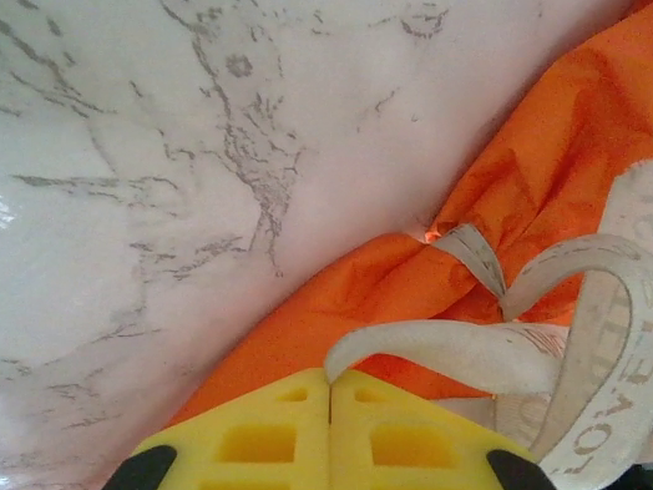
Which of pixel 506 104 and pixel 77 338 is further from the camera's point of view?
pixel 506 104

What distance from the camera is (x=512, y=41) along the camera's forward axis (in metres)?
0.129

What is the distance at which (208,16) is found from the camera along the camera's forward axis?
78 millimetres

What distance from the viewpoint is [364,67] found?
0.105 metres

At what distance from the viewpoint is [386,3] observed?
0.096 m

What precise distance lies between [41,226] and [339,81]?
0.065 metres

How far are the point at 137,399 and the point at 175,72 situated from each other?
0.107m

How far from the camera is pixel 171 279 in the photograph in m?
0.118

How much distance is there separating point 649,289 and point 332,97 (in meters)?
0.072

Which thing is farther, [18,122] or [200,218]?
[200,218]

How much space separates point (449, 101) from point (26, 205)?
103 millimetres

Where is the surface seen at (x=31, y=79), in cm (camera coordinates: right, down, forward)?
(-4.2, -2.4, 6.9)

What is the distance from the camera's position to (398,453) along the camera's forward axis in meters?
0.072

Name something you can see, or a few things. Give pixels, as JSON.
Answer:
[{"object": "ribbon", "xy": [627, 309]}]

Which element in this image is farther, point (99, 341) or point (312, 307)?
point (312, 307)

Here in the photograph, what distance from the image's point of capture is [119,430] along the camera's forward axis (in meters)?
0.156

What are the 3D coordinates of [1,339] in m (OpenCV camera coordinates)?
(-0.068, 0.020, 0.100)

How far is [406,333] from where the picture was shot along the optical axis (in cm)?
8.7
